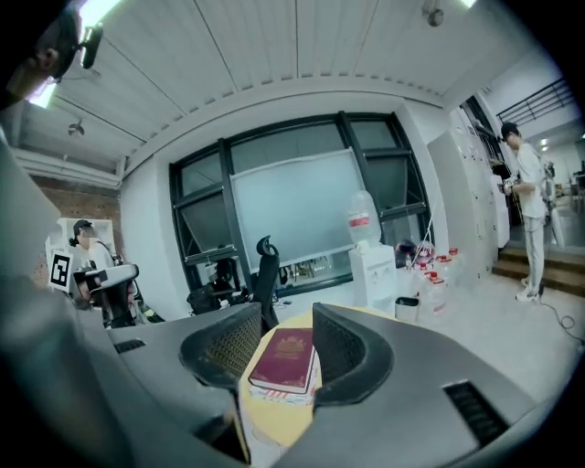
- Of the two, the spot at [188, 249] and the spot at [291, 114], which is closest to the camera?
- Should be the spot at [291, 114].
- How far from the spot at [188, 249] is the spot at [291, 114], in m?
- It's about 2.29 m.
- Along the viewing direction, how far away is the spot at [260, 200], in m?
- 1.64 m from the camera.
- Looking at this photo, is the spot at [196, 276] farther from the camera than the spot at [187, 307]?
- yep
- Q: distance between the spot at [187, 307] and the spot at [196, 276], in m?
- Estimated: 0.47 m.
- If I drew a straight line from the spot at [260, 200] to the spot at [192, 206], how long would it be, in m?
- About 1.02 m, straight-line.
